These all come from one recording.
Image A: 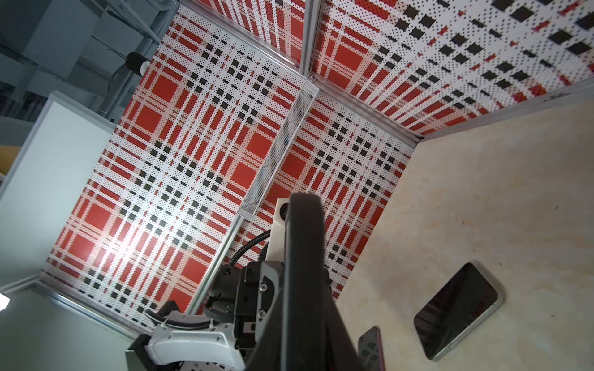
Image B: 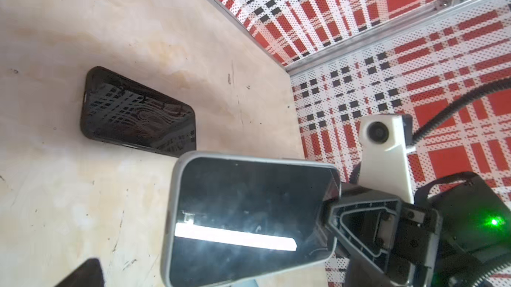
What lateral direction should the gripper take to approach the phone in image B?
left
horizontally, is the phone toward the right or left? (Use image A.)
right
